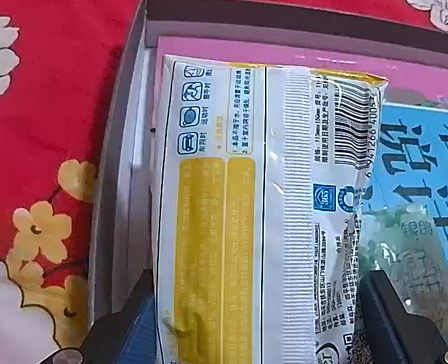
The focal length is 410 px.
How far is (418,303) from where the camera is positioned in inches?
5.37

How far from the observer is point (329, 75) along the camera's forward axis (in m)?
0.122

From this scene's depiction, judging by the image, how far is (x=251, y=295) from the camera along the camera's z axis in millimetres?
104

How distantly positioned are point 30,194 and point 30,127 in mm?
38

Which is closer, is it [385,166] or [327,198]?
[327,198]

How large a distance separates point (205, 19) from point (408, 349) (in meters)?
0.217

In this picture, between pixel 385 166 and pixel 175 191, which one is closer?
pixel 175 191

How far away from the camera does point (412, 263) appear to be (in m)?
0.146

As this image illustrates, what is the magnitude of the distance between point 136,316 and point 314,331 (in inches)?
1.84

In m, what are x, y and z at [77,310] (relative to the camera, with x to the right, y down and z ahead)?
(-0.058, 0.050, 0.149)

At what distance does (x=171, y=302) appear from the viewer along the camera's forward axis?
0.105 m

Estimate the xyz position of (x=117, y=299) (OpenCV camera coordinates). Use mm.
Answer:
(-40, 43, 143)

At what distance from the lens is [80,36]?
0.738 ft

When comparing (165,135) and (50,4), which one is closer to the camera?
(165,135)

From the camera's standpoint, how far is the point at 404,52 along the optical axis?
264mm

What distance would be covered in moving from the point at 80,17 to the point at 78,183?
12.0 cm

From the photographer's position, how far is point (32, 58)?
208mm
